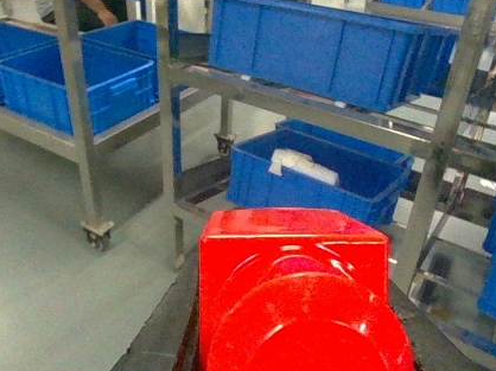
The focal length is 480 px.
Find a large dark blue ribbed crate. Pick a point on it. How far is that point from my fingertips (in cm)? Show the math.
Where the fingertips would meet: pixel (274, 274), depth ≈ 10.1 cm
Large dark blue ribbed crate: pixel (362, 59), depth ≈ 93.9 cm
Ahead = object depth - fingertip depth = 93.9 - 10.1 = 83.8 cm
Right of the fingertips ≈ 24.9 cm
Down from the fingertips ≈ -23.5 cm
Straight-line distance = √(ahead² + right² + down²) = √(83.8² + 24.9² + (-23.5)²) = 90.5 cm
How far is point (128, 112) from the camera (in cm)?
154.7
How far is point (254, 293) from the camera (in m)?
0.071
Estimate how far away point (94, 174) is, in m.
1.447
